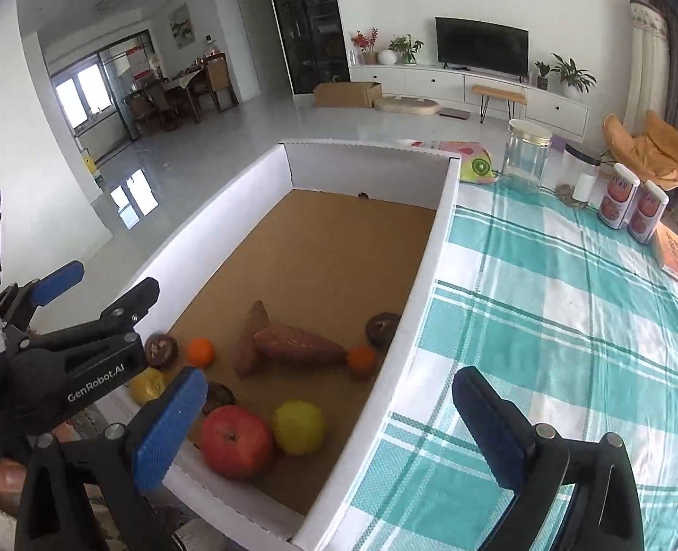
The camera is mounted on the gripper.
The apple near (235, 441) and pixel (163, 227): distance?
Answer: 1.838 m
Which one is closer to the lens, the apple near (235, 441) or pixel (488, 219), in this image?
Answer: the apple near (235, 441)
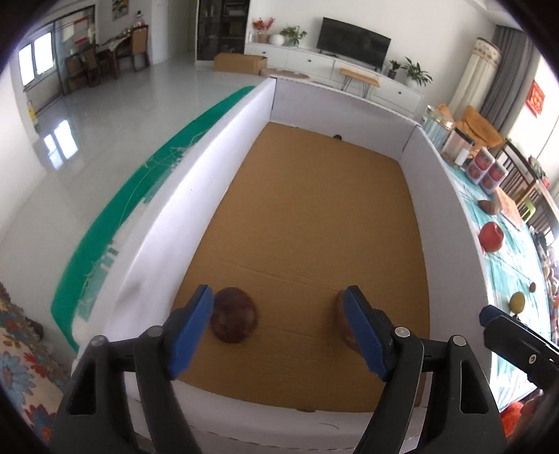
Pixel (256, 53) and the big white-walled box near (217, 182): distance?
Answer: 2.939 m
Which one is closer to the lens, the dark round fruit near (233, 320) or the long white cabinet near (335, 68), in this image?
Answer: the dark round fruit
